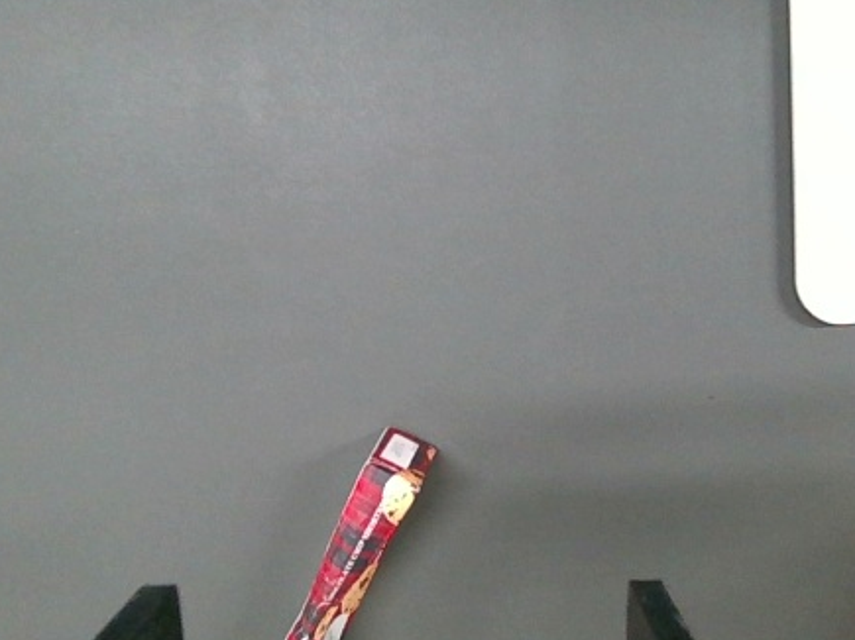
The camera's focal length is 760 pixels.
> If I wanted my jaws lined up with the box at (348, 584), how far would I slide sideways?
2.4in left.
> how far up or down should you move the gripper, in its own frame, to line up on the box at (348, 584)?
6.9in down.
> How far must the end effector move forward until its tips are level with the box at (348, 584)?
13.6in.
